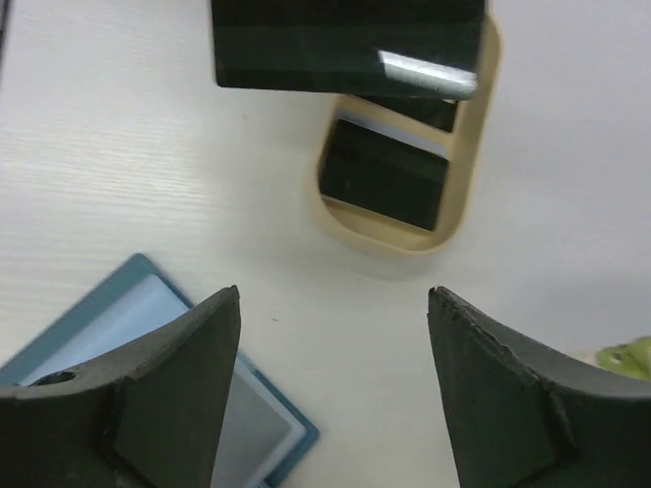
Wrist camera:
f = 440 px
Q: Camera-wise, pixel (186, 104) or pixel (572, 290), which is closer?
A: pixel (186, 104)
Q: What's the camera's distance to pixel (600, 136) in cm?
A: 36.1
Q: Estimate the distance from the camera to pixel (407, 73). Measure in cm.
A: 13.1
